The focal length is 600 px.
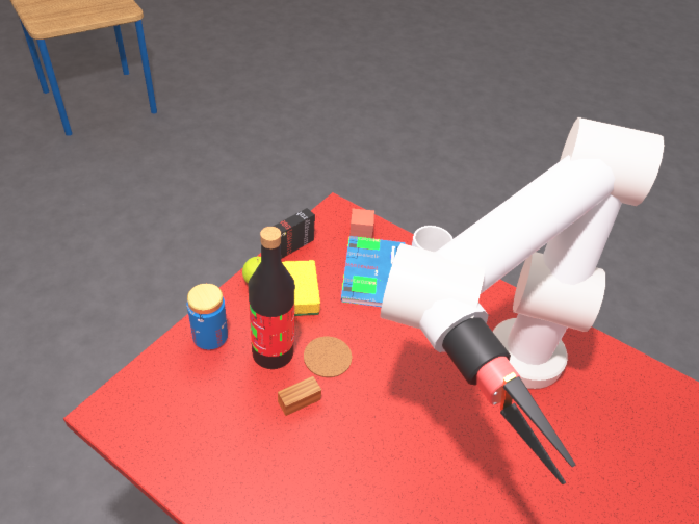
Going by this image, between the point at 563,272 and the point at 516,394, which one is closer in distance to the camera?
the point at 516,394

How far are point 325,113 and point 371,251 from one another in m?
1.674

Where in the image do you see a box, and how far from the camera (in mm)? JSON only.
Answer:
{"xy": [296, 231], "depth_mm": 1247}

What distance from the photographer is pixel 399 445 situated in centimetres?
99.9

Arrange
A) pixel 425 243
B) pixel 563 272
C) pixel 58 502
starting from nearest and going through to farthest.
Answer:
pixel 563 272 → pixel 425 243 → pixel 58 502

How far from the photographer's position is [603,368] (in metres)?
1.142

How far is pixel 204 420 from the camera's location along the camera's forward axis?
99.8 centimetres

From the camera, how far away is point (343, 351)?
1113 mm

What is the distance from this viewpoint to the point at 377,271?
124.5 centimetres

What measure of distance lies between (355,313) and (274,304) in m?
0.272

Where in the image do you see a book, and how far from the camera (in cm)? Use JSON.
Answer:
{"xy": [367, 270], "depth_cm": 124.5}

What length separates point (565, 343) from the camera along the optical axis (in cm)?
117.5

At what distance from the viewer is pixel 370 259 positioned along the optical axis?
126.8 cm

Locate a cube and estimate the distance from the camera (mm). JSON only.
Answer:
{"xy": [362, 223], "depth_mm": 1294}

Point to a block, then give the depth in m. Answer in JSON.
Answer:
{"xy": [299, 395], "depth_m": 1.009}

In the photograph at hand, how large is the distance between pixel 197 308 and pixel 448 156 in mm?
1862

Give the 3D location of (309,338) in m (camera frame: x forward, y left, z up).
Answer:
(1.132, 0.075, -0.143)

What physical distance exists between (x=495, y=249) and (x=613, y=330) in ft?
4.724

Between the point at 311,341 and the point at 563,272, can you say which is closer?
the point at 563,272

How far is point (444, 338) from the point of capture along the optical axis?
76.4cm

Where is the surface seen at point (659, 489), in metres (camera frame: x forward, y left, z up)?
(0.987, -0.496, -0.364)
